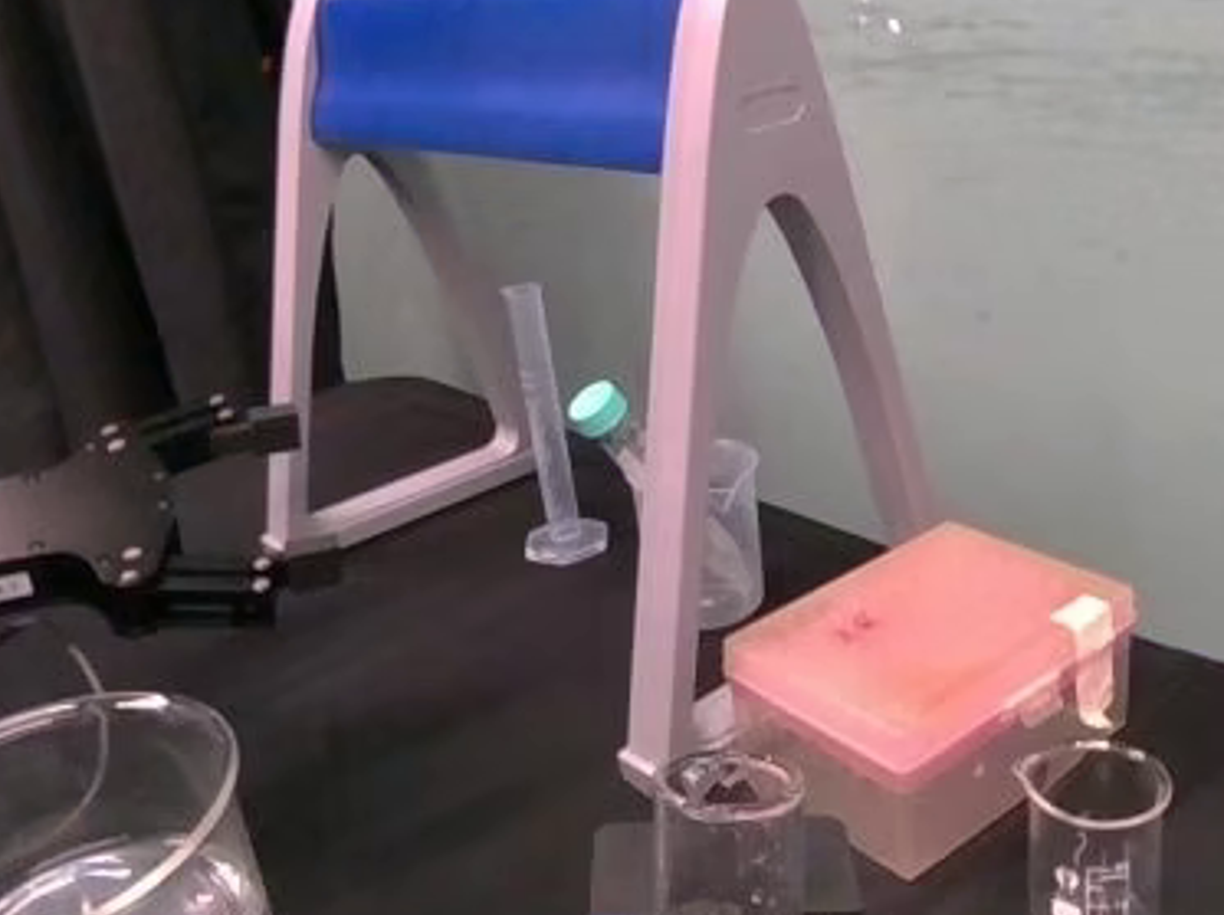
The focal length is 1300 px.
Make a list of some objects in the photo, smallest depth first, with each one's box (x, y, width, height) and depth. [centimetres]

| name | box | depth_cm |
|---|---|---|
| pink lidded plastic box | [725, 525, 410, 354] | 39.6 |
| small glass beaker | [699, 439, 66, 191] | 54.7 |
| tube with teal cap | [564, 380, 201, 250] | 55.0 |

